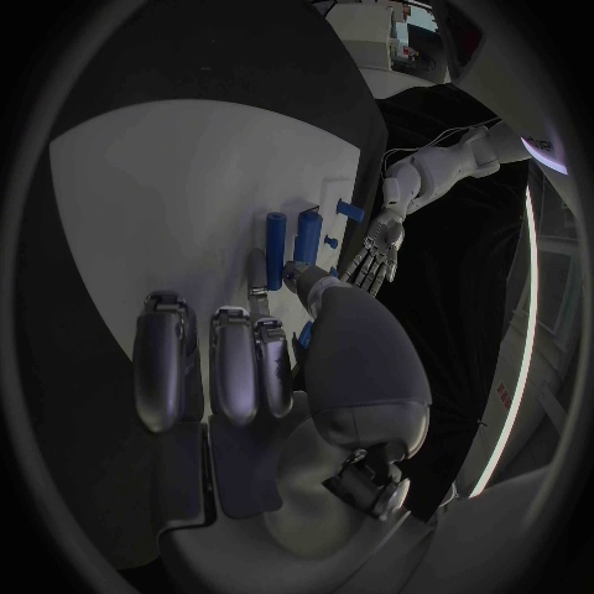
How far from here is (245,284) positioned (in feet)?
0.467

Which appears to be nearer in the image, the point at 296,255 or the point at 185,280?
the point at 185,280

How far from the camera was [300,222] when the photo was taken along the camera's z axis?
0.476ft

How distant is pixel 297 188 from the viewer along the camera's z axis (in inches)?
6.02

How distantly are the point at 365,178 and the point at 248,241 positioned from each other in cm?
39.9

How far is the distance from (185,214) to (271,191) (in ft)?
0.240

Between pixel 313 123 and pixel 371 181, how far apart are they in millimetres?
433

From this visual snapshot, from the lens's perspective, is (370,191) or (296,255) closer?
(296,255)

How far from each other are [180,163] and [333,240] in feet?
0.704

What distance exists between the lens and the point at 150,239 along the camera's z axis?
6.4 centimetres

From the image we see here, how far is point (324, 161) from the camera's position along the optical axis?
176mm

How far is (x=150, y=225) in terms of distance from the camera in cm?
6.2

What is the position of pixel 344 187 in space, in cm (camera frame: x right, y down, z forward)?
(8.8, -14.7, 25.1)

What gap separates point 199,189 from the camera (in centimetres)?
7.8

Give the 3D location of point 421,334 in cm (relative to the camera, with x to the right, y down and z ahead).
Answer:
(61.6, 14.9, 65.1)

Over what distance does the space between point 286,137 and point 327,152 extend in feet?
0.273

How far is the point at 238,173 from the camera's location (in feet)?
0.310

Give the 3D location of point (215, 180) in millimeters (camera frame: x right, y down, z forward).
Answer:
(-45, -55, 84)

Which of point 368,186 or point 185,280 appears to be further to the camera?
point 368,186

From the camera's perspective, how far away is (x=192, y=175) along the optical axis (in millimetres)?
71

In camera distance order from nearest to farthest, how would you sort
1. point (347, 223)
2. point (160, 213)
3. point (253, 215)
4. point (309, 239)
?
point (160, 213)
point (253, 215)
point (309, 239)
point (347, 223)

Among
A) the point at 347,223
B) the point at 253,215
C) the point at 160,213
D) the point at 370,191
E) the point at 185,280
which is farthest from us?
the point at 370,191
